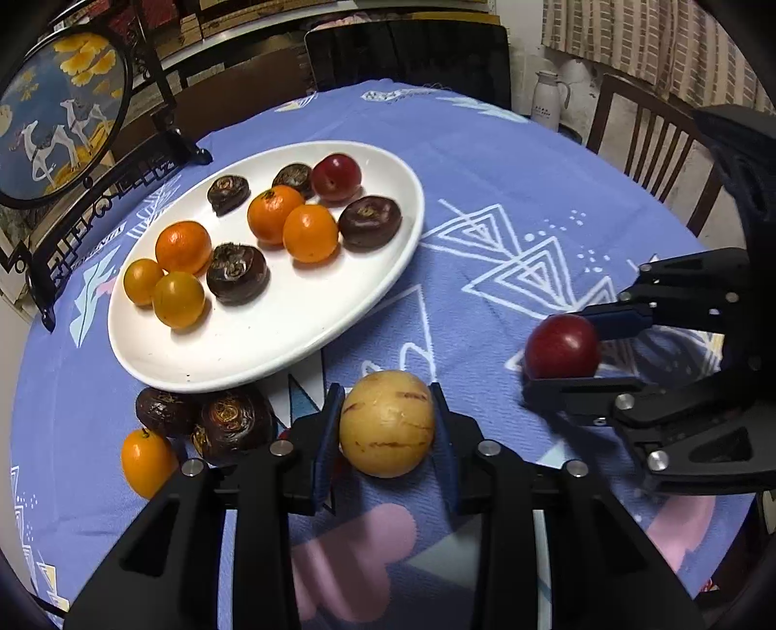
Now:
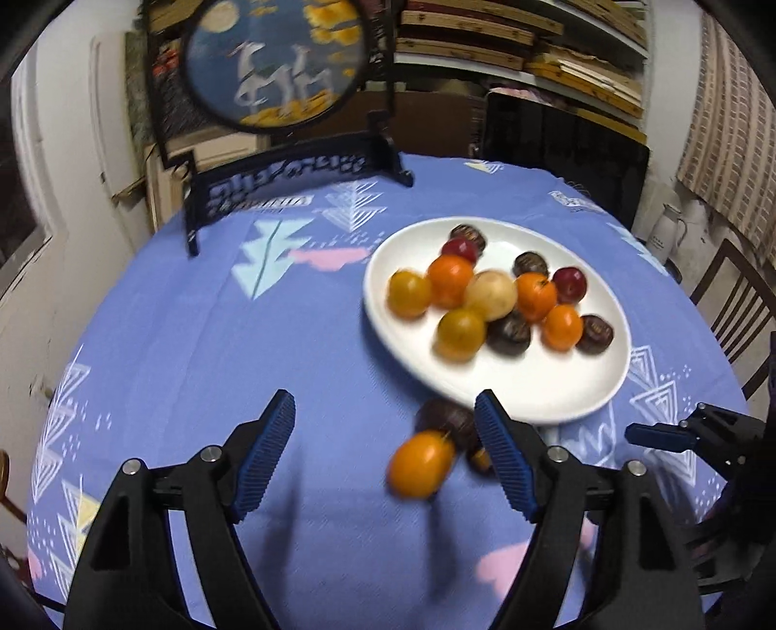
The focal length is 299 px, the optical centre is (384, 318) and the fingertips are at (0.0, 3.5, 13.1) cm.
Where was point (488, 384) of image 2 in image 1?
[217, 344]
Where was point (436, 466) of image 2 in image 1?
[147, 462]
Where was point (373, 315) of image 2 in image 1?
[108, 324]
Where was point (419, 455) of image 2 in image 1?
[131, 456]
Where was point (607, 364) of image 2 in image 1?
[392, 251]
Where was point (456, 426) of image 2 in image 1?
[149, 415]
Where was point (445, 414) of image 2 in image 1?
[141, 404]
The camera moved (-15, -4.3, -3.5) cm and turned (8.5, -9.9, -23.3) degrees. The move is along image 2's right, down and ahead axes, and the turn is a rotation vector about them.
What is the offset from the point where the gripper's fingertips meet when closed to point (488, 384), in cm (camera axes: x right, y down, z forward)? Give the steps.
Same point in image 1: (217, 344)
Lens distortion: too large to triangulate
Estimated depth ≈ 20.7 cm
Right of the camera ≈ 7.7 cm
Down from the camera ≈ 4.9 cm
From the fingertips = (right, down, depth) - fingertips = (7.7, 4.9, 20.7) - (0.0, 3.5, 13.1) = (7.7, 1.4, 7.6) cm
Would closing now pinch that exact spot? no
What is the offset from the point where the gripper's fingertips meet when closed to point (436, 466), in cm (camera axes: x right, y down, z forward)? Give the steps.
Same point in image 1: (147, 462)
Lens distortion: too large to triangulate
Estimated depth ≈ 14.3 cm
Right of the camera ≈ 2.8 cm
Down from the camera ≈ 7.9 cm
From the fingertips = (right, down, depth) - fingertips = (2.8, 7.9, 14.3) - (0.0, 3.5, 13.1) = (2.8, 4.4, 1.2) cm
Would closing now pinch that exact spot? no
